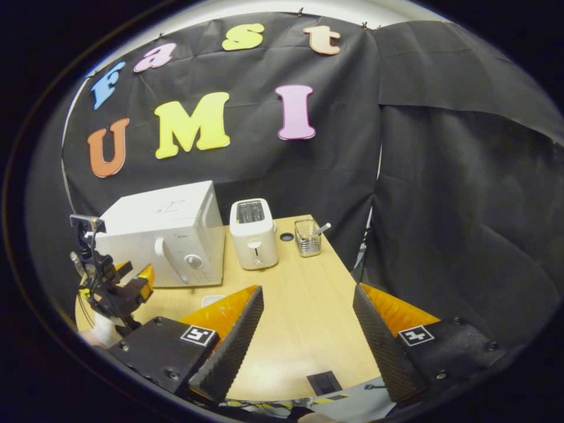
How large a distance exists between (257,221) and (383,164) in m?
0.738

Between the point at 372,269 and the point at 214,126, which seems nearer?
the point at 214,126

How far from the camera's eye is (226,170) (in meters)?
0.826

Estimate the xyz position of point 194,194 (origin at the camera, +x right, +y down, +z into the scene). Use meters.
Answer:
(-0.277, -0.062, 0.545)

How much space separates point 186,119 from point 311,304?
3.139 ft

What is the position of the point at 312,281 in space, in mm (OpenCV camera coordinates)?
(89, 237, 523)

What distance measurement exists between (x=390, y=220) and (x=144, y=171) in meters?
1.281

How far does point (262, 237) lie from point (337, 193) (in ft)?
1.918

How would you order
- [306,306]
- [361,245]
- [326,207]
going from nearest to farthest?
[306,306]
[326,207]
[361,245]

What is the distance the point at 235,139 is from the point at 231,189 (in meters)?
0.265

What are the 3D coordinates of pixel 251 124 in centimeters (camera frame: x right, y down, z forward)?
(-14.8, -44.0, 75.7)

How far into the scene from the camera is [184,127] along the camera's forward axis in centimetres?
70.5

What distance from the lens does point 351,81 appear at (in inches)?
26.74

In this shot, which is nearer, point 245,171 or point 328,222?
point 245,171

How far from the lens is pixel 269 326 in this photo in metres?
0.383

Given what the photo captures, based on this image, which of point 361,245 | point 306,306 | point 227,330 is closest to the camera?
point 227,330

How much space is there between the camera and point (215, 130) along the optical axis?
0.744 m

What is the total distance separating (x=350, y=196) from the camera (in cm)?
96.5

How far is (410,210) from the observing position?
707 mm

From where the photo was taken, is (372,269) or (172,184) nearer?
(172,184)

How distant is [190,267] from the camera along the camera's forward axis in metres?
0.444

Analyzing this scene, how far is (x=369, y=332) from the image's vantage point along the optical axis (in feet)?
0.274

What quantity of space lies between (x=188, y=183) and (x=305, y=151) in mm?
586
